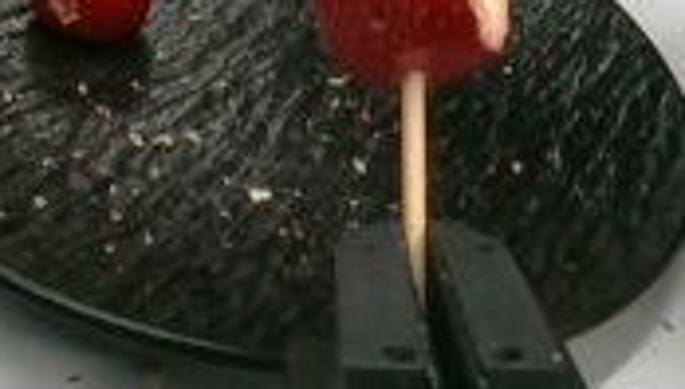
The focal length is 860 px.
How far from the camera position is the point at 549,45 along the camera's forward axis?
0.246m

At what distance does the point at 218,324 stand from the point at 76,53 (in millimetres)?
93

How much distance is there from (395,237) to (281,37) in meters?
0.134

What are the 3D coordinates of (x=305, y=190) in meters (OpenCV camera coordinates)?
(-0.008, -0.001, 0.186)

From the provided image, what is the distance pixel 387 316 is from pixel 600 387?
0.351 feet

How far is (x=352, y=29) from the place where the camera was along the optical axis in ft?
0.330

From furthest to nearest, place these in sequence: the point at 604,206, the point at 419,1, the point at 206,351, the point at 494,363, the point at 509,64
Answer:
the point at 509,64
the point at 604,206
the point at 206,351
the point at 419,1
the point at 494,363

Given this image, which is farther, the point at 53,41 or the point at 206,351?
the point at 53,41

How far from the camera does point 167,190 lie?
17.5 centimetres

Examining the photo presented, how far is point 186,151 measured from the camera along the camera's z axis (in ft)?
0.613

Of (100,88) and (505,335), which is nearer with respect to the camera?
(505,335)

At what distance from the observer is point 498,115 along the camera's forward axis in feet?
0.730

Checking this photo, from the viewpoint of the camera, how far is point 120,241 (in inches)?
6.15

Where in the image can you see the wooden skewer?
(411, 163)

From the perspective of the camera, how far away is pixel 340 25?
10.2 centimetres

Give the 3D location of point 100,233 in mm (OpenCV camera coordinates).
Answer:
(-44, 7, 156)

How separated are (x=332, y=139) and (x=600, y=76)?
0.266ft

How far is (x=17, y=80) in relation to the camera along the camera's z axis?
0.188 m
